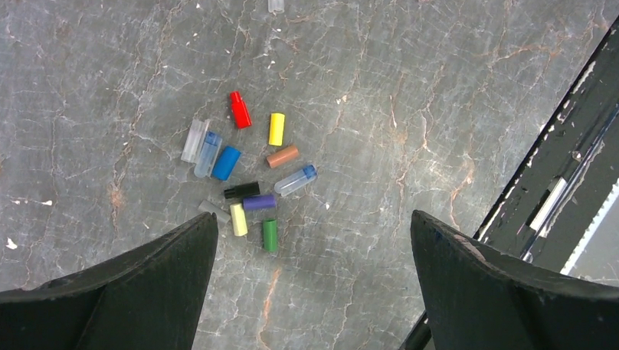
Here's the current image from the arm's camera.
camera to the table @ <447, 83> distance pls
0.349 m.
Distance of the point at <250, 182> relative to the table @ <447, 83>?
0.231 m.
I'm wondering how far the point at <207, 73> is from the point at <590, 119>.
0.432 m.
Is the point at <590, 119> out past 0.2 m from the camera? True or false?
True.
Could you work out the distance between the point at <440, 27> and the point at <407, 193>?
0.178 m.
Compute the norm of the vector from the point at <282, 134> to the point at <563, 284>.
0.272 m.
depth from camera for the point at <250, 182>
0.323 m.
